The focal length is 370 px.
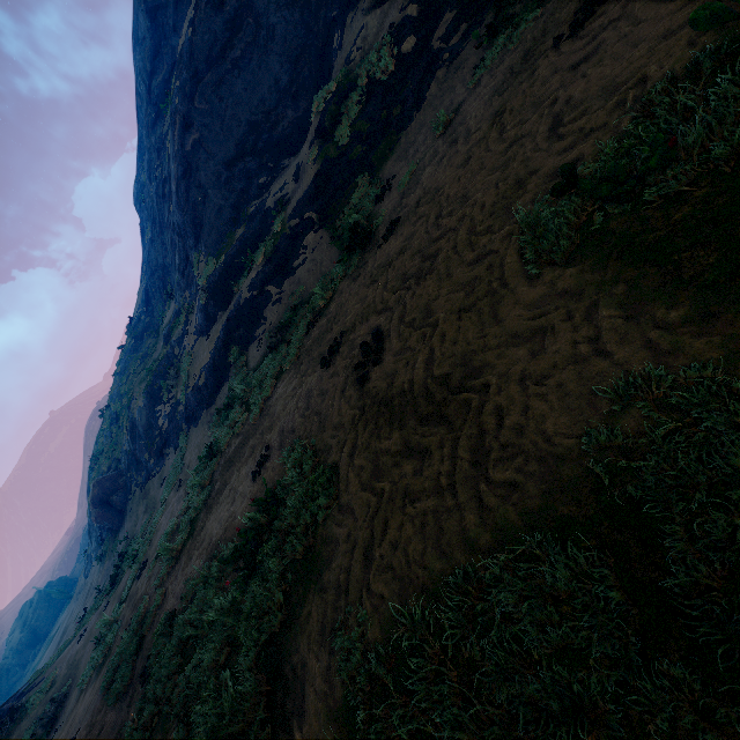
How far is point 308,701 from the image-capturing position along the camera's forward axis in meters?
2.98

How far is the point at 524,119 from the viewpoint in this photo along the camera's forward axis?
16.3ft

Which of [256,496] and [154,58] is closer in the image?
[256,496]

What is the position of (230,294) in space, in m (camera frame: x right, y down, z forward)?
(-6.41, -3.48, 17.02)

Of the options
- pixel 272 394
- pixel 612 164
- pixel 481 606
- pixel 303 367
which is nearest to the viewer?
pixel 481 606

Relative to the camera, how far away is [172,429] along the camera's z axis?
20.5 m

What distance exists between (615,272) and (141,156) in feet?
161

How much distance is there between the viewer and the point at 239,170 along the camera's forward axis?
57.6 feet

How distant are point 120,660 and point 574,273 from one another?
1223 centimetres

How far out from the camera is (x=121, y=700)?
7336 mm

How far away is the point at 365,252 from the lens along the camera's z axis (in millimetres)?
8539

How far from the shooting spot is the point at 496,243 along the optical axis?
398 centimetres

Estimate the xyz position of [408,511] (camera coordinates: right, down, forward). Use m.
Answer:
(0.32, 1.16, 3.04)

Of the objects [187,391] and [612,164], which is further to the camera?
[187,391]

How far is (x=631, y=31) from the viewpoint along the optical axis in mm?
3836

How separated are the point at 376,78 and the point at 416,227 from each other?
7708 millimetres

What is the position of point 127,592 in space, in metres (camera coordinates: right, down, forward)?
(-8.57, 7.87, 13.09)

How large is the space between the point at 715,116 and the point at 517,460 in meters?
2.51

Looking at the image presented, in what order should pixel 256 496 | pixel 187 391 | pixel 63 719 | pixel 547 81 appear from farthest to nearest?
pixel 187 391 → pixel 63 719 → pixel 256 496 → pixel 547 81

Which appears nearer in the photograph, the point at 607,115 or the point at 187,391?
the point at 607,115

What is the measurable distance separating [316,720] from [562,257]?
4.08 m

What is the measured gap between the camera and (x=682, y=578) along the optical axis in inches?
58.4

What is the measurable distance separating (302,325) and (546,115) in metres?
7.09
